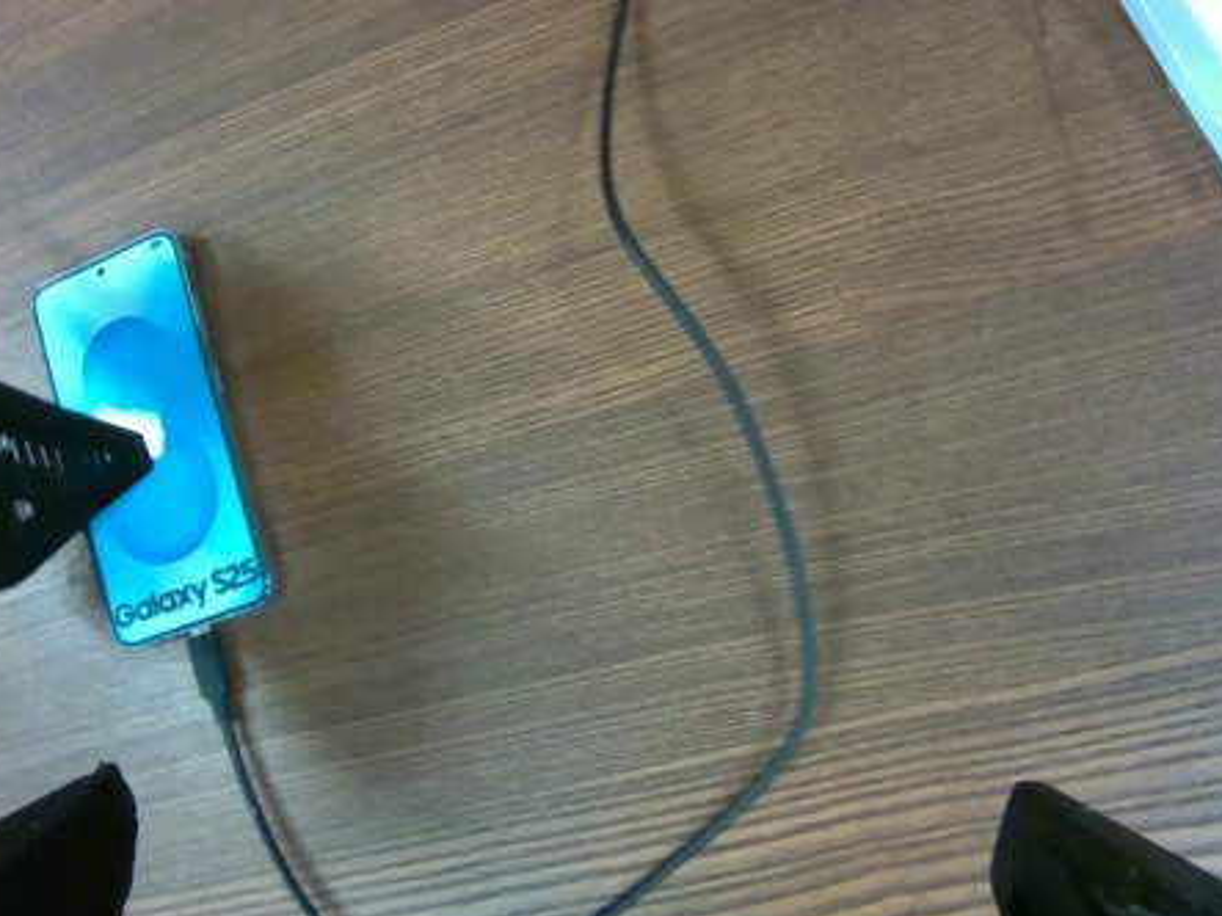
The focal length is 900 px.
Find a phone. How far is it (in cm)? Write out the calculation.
Location: (183, 575)
Edges: (101, 257), (198, 629)
Span in pixels = √((198 - 101)² + (629 - 257)²) = 384 px
Physical span ≈ 14.6 cm
Depth = focal length × physical span / span in pixels = 900 × 14.6 / 384 = 34.2 cm
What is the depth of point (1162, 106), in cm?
26.8
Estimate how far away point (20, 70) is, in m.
0.365
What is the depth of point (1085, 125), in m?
0.273
